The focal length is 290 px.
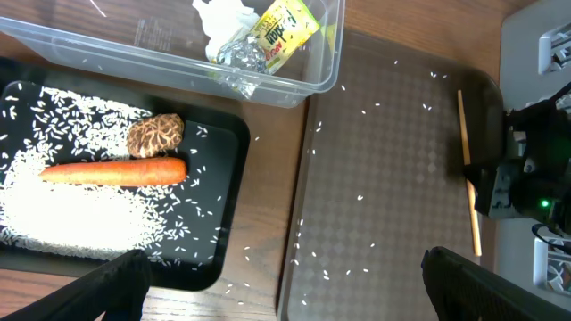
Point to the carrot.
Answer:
(111, 171)

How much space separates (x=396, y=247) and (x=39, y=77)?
0.46m

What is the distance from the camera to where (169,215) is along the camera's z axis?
0.32 metres

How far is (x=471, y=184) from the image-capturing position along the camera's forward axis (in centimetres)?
41.5

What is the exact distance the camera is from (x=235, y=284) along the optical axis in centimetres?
33.0

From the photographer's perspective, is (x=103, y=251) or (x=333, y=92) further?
(x=333, y=92)

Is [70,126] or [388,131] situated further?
[388,131]

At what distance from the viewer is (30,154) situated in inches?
11.69

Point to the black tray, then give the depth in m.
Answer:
[224,232], 0.328 m

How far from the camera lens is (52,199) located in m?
0.30

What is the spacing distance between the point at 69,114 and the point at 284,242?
0.28 metres

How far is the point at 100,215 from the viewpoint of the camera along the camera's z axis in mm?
305

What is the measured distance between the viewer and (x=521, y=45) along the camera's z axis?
43.2cm

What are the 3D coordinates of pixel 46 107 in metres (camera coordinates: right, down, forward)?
(-0.257, -0.057, 0.305)

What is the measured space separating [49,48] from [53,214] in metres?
0.16

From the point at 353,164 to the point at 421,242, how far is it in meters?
0.14

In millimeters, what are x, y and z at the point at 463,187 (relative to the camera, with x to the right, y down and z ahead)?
(251, 38, 412)

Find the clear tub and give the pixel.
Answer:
[294,85]

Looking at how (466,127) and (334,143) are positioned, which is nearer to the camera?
(334,143)

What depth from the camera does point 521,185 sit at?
12.19 inches

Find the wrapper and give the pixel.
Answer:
[234, 54]
